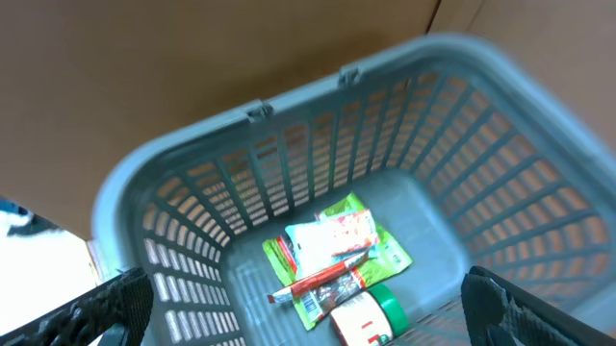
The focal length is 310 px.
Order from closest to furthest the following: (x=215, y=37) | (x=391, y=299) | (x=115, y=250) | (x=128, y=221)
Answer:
(x=115, y=250), (x=128, y=221), (x=215, y=37), (x=391, y=299)

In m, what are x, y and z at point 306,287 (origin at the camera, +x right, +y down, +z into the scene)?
(-0.003, 0.154, 0.419)

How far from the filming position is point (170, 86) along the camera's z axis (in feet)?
1.047

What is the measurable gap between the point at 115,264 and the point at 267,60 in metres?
0.253

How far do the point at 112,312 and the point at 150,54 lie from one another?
0.881 feet

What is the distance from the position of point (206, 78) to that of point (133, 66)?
2.84 inches

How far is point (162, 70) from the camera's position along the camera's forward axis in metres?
0.301

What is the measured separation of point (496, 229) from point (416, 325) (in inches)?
6.70

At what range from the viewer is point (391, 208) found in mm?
527

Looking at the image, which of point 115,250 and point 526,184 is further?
point 526,184

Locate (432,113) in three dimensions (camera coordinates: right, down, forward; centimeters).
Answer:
(16.8, -8.1, 42.1)

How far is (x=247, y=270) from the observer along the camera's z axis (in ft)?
1.558

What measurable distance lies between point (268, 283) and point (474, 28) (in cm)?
49.7

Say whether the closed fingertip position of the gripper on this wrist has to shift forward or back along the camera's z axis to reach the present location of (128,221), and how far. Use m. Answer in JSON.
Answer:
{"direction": "forward", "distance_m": 0.160}

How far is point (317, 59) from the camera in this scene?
39.1 cm

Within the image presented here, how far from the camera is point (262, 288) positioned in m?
0.463

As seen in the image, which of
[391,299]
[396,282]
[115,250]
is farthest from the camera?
[396,282]

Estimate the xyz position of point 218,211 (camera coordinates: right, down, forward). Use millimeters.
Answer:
(-112, 47, 386)

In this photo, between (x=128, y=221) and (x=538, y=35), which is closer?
(x=128, y=221)

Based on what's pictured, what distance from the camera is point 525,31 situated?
408mm

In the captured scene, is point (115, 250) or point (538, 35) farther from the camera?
point (538, 35)

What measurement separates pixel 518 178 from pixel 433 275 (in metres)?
0.196

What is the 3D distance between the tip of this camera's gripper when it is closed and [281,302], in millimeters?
364

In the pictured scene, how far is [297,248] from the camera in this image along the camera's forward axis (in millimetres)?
442

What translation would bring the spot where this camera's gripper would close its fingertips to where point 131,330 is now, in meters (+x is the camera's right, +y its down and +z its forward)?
(-0.047, 0.009, -0.011)

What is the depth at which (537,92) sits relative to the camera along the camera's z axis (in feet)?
0.974

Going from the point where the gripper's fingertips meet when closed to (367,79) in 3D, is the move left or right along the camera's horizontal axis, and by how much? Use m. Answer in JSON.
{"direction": "right", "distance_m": 0.061}
